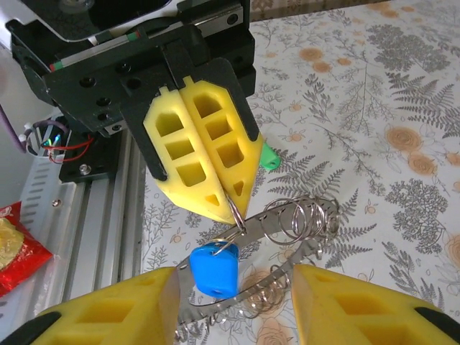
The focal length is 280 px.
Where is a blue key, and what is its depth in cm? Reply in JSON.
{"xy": [214, 272], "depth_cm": 13.2}
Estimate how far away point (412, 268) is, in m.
0.252
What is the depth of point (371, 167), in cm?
32.2
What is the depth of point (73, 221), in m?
0.314
